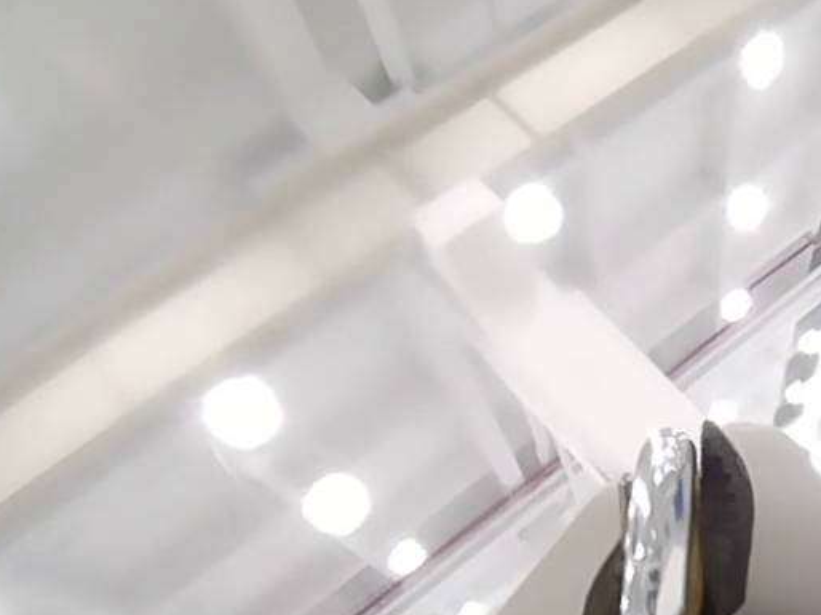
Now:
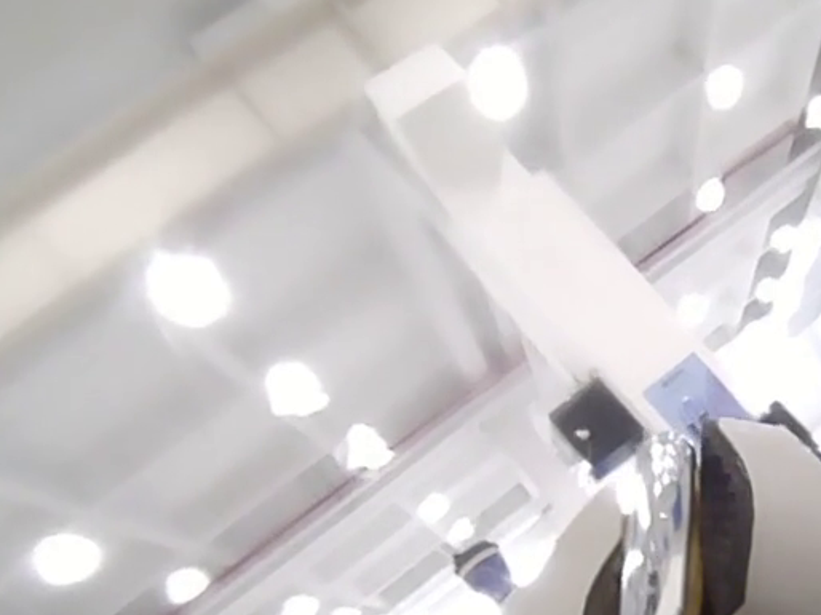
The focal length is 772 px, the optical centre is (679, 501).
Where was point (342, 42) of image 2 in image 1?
[389, 178]
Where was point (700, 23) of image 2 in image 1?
[721, 149]
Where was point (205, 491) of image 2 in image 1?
[249, 605]
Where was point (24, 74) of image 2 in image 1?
[95, 217]
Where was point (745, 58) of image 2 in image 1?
[764, 178]
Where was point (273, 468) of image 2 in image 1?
[317, 580]
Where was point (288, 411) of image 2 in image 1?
[332, 526]
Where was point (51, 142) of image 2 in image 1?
[118, 278]
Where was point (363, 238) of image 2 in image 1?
[406, 358]
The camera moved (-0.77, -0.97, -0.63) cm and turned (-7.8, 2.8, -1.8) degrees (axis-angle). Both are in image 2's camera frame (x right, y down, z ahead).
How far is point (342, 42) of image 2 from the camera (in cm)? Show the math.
Same point in image 1: (389, 178)
Lens distortion: too large to triangulate
Estimated depth ≈ 208.9 cm
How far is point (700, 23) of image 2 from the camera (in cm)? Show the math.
Same point in image 1: (721, 149)
Lens distortion: too large to triangulate
Estimated depth ≈ 310.7 cm
